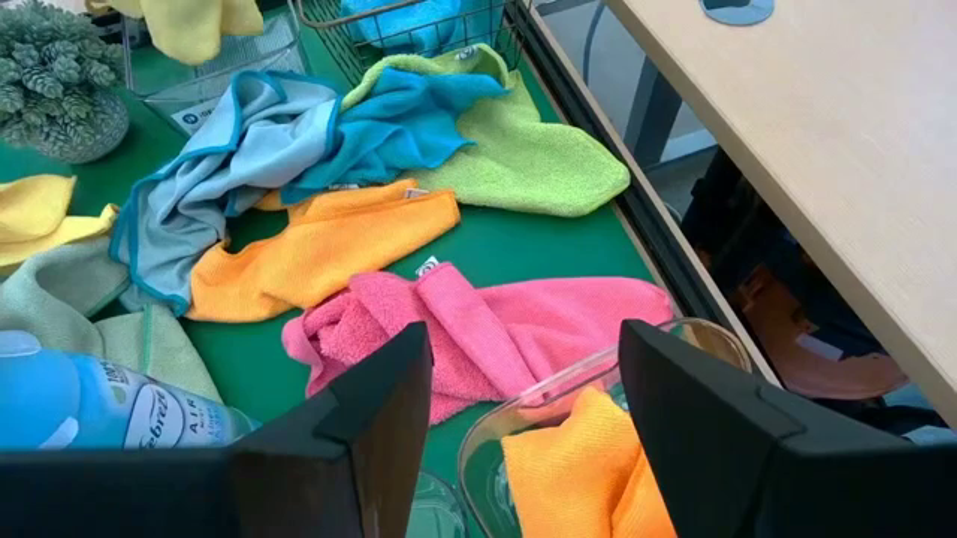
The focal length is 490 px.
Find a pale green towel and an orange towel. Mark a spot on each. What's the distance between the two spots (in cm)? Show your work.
Pale green towel: at (536, 169), depth ≈ 44.7 cm
Orange towel: at (356, 229), depth ≈ 40.9 cm
Offset in the image plane ≈ 16.6 cm
Depth offset = 44.7 - 40.9 = 3.8 cm
Straight-line distance = sqrt(offset in the image plane^2 + depth offset^2) = sqrt(16.6^2 + 3.8^2) = 17.0 cm
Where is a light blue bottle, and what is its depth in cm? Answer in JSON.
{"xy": [78, 402], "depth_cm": 20.6}
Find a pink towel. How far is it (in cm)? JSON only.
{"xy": [513, 331], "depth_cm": 36.0}
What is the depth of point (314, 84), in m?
0.45
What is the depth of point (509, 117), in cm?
47.2
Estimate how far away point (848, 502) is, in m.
0.05
